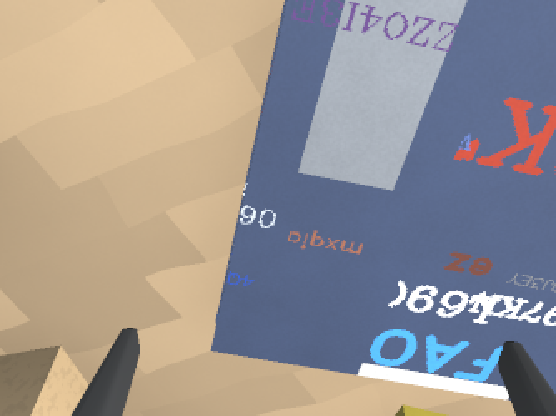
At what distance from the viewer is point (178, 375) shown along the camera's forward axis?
0.621 ft

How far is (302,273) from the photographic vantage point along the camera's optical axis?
0.478 ft

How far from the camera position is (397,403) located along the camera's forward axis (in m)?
0.194

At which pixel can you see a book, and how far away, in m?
(481, 127), 0.119 m

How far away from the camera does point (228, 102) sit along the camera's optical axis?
0.424ft

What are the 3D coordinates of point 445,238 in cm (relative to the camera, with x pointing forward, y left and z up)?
(13.7, -3.9, -0.7)

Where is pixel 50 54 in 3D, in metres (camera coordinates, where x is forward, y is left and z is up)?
(0.123, 0.050, 0.034)

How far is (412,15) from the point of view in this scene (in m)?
0.105

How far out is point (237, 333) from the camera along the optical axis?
0.525 feet

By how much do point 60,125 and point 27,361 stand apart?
8.4 cm

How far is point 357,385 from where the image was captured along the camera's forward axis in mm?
189

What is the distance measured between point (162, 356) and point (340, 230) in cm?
8.1

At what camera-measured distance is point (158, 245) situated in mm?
156
